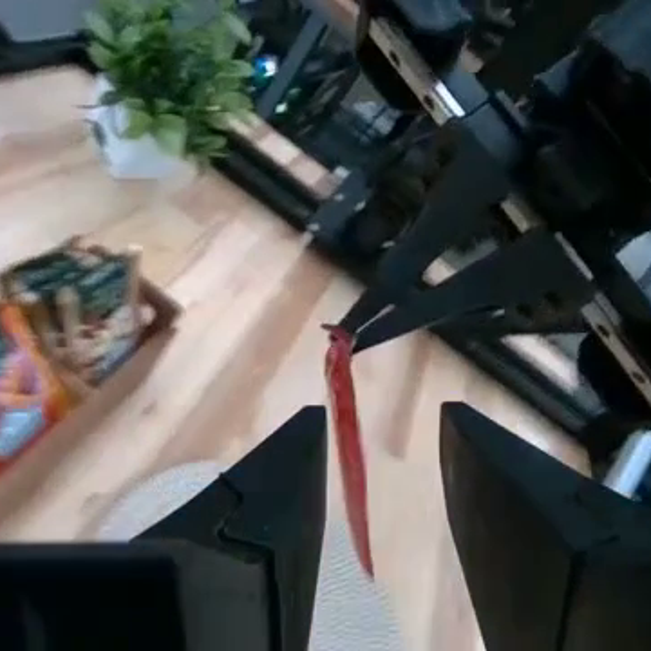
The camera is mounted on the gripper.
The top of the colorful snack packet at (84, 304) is 89 mm above the tabletop.
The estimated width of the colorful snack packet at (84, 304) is 66 mm.
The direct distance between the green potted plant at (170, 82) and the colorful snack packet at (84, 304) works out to 259 mm.
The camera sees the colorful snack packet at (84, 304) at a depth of 305 mm.
